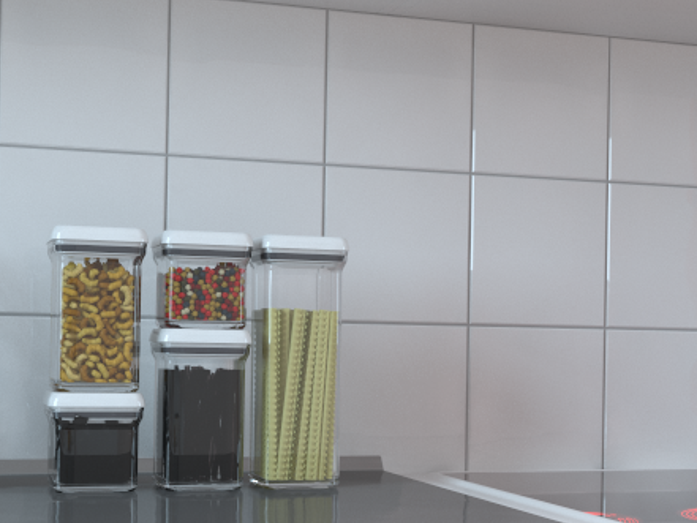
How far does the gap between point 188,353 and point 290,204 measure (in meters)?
0.32

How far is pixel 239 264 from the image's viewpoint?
1.42 meters

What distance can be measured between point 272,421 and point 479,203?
0.45 m

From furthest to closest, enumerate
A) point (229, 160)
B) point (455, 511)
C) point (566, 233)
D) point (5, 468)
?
point (566, 233), point (229, 160), point (5, 468), point (455, 511)

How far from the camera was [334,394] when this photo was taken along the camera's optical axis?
56.9 inches

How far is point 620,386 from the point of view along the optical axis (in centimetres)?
177

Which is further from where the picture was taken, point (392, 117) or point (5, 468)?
point (392, 117)

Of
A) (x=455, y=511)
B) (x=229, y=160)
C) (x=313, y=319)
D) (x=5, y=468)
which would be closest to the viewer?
(x=455, y=511)

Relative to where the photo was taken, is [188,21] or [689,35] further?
[689,35]

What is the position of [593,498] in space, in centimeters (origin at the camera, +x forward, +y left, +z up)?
(139, -25, -24)

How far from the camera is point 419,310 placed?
5.57 feet

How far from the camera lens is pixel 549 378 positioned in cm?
174

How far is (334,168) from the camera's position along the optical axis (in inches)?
66.1

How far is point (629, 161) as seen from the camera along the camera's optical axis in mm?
1791

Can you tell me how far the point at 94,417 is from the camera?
1.37m

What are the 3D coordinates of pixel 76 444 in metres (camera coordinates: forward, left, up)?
(1.37, 0.26, -0.18)

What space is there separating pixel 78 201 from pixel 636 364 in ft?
2.38

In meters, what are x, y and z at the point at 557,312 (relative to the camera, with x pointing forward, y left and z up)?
(1.75, -0.26, -0.06)

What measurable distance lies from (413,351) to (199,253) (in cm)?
38

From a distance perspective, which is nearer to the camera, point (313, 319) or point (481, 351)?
point (313, 319)

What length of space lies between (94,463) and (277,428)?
186 mm

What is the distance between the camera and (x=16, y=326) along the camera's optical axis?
5.13 feet

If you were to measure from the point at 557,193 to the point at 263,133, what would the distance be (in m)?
0.38
